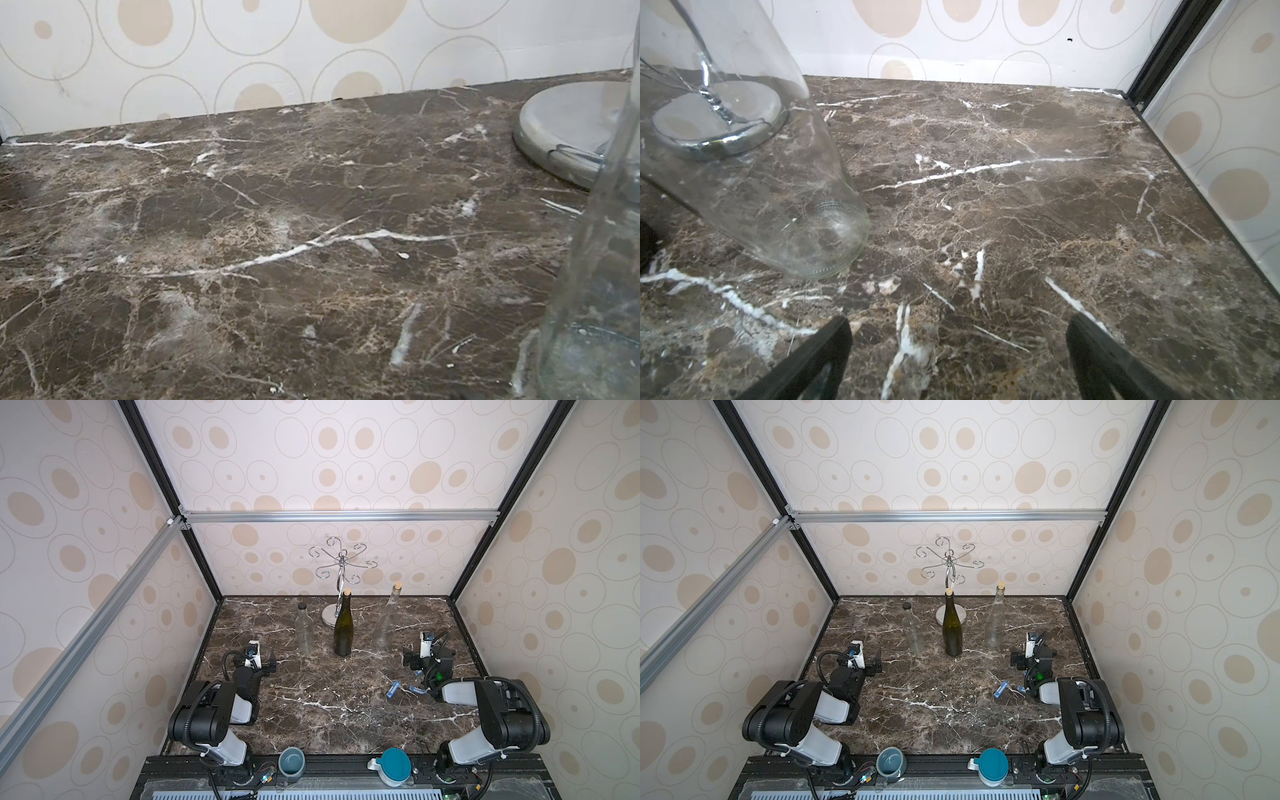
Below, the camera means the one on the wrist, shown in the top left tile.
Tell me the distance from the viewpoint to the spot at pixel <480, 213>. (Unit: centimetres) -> 33.5
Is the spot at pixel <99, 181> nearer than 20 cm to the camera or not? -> No.
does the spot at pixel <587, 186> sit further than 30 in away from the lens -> No.
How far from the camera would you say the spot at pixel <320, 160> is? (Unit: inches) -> 15.2
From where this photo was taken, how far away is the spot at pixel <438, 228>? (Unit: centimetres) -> 32.3
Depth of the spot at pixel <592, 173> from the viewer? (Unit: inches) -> 13.8
